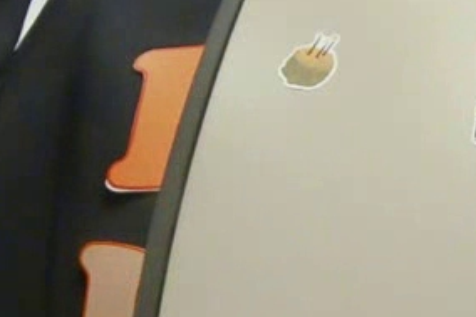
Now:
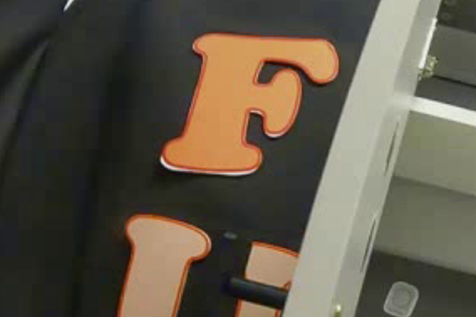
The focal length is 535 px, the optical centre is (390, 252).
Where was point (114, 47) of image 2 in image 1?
[64, 79]
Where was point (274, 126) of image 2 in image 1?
hidden
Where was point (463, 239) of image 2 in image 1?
hidden
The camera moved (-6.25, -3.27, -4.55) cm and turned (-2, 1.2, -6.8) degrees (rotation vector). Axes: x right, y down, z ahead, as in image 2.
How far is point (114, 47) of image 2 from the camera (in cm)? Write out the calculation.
In image 1: (64, 79)
Lens distortion: too large to triangulate
Estimated depth ≈ 79.9 cm
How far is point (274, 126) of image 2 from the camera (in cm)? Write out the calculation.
In image 1: hidden, so can't triangulate
Estimated depth ≈ 79.2 cm
